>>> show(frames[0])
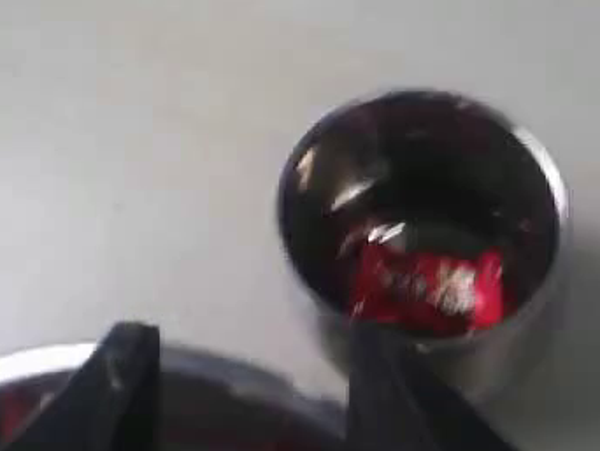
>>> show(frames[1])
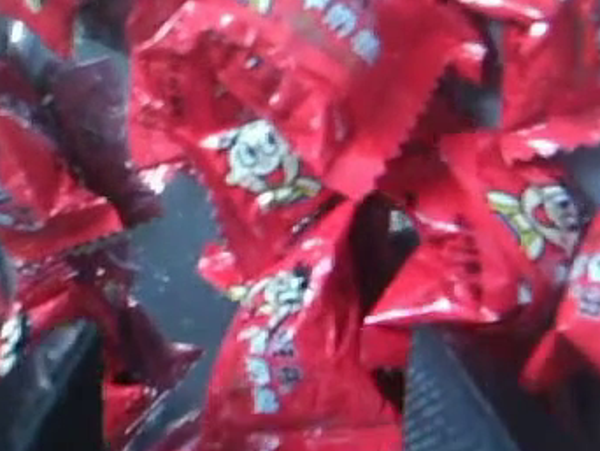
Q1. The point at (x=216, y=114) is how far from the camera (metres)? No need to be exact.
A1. 0.13

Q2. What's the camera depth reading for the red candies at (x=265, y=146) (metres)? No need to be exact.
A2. 0.13

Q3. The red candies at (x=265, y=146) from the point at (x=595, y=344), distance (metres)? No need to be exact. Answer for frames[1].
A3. 0.05

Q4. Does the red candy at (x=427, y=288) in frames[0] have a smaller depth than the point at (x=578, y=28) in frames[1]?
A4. No.

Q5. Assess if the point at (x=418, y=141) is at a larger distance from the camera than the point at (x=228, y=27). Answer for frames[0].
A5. No.

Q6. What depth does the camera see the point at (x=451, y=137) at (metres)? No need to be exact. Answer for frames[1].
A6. 0.12

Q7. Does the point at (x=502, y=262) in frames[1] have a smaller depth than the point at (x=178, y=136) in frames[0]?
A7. Yes.

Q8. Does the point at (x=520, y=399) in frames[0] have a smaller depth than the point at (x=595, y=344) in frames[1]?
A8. No.

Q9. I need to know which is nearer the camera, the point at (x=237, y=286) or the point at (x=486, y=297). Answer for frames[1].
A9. point at (x=486, y=297)

